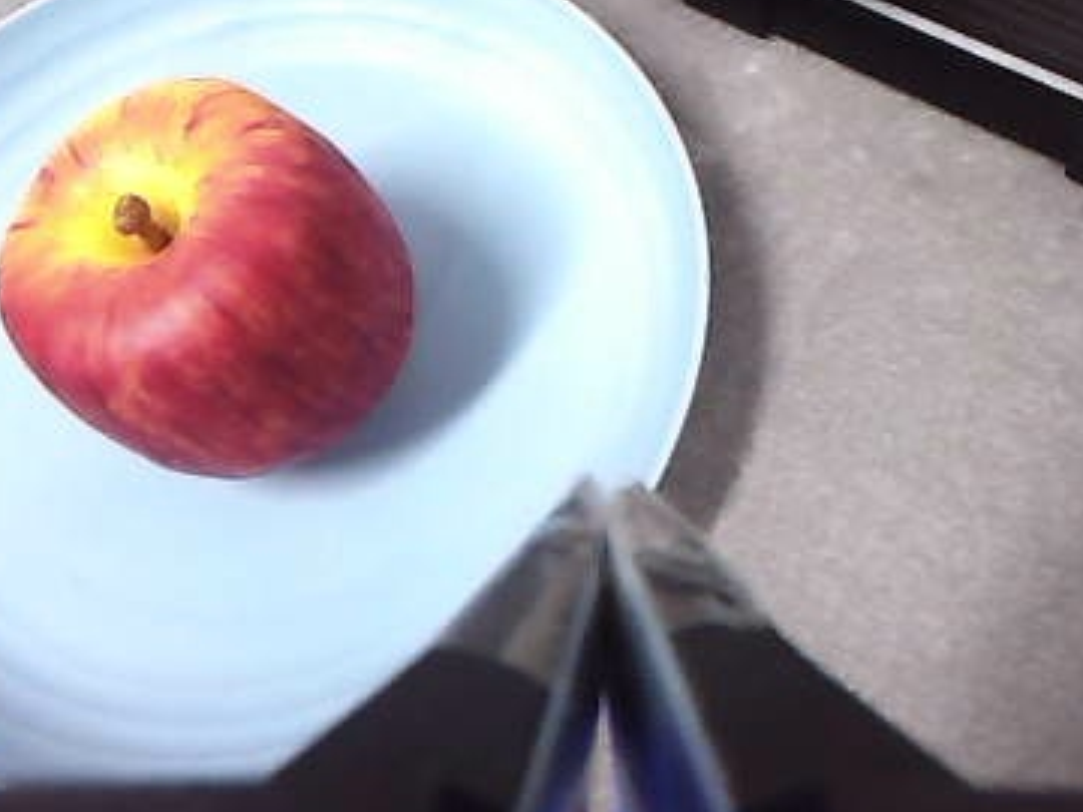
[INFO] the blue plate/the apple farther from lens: The blue plate
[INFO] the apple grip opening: 7.5 centimetres
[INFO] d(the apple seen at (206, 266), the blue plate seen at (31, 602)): 9.4 centimetres
